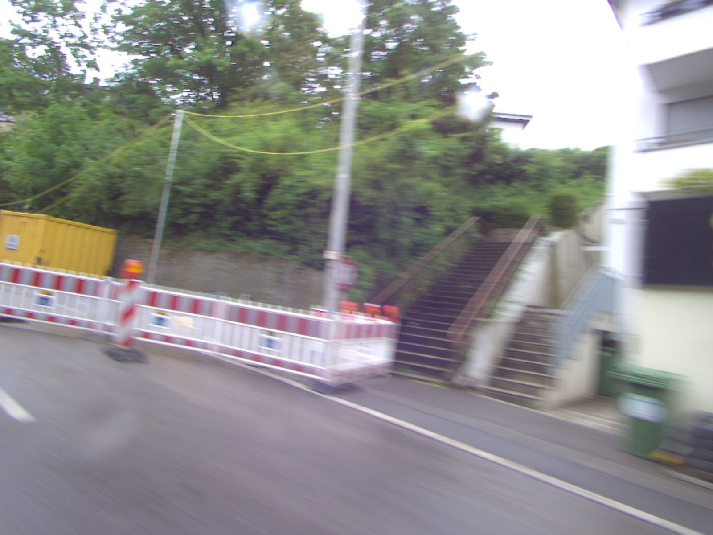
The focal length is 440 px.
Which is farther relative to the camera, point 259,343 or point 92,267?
point 92,267

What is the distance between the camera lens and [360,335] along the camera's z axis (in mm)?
7234

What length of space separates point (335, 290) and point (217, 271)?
15.6 ft

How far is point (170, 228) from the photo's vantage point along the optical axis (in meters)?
14.3

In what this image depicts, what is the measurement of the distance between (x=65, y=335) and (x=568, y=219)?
16.7 metres

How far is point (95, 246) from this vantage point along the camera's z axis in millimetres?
14010

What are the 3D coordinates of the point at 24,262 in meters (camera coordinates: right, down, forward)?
(-9.60, -0.14, 12.86)

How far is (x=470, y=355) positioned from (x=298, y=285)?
444 cm

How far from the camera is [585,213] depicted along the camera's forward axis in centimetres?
1715

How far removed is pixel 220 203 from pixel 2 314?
237 inches

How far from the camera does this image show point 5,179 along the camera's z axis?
19.3 metres

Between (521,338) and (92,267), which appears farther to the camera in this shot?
(92,267)

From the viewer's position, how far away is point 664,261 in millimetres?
5862

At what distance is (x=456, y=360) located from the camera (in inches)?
343

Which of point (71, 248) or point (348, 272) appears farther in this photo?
point (71, 248)

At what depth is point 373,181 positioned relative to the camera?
411 inches

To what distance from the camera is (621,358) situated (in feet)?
33.4

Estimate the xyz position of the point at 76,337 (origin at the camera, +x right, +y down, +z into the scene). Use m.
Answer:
(-8.63, 2.08, 13.64)

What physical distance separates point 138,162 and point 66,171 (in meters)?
4.02

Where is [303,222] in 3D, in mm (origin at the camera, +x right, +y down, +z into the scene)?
(-1353, -1109, 11290)

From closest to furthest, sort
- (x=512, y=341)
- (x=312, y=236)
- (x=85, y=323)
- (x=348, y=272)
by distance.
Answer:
(x=348, y=272) → (x=85, y=323) → (x=512, y=341) → (x=312, y=236)

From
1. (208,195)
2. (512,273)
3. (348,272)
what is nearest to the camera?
(348,272)

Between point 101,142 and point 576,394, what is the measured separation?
58.5ft
